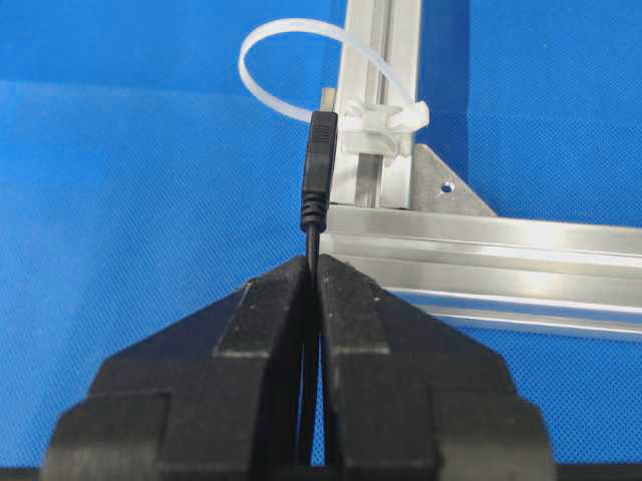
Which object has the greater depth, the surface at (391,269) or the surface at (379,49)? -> surface at (379,49)
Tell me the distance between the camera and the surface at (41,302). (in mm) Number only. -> 238
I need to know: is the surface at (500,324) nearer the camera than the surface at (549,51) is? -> Yes.
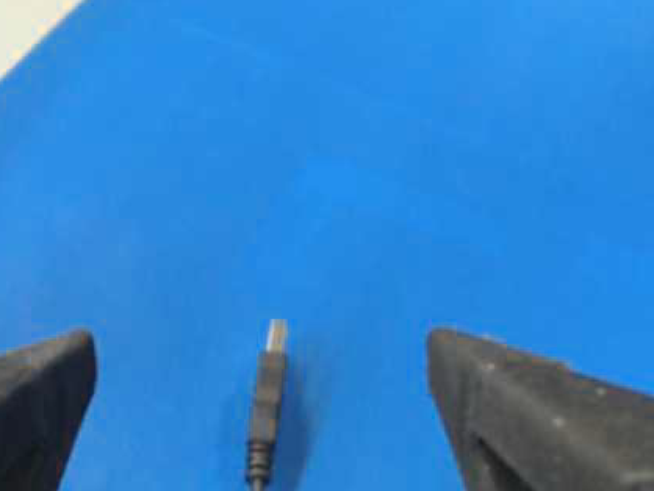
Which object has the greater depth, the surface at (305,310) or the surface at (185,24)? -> surface at (185,24)
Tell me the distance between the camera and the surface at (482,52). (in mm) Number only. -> 393
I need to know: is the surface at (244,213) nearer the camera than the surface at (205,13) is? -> Yes.
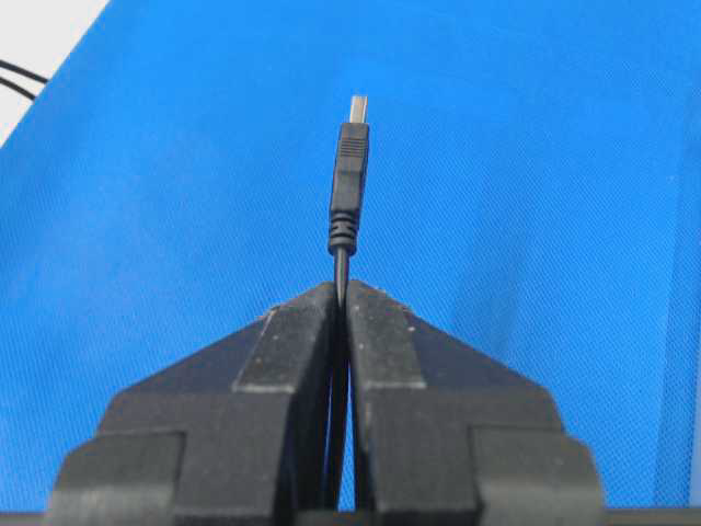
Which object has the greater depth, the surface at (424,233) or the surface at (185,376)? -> surface at (424,233)
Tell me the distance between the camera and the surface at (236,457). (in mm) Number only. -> 70
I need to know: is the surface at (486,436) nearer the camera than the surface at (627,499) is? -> Yes.
